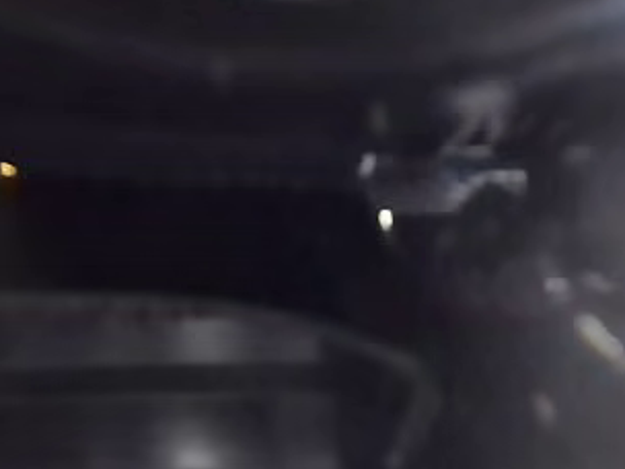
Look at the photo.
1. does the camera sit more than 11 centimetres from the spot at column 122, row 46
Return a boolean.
false
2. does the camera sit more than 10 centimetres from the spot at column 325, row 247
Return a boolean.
false
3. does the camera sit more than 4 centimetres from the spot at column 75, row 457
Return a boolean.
true
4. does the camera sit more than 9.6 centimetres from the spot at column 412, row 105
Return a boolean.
false
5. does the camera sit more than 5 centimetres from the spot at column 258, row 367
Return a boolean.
true
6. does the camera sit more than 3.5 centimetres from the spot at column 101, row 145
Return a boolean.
true
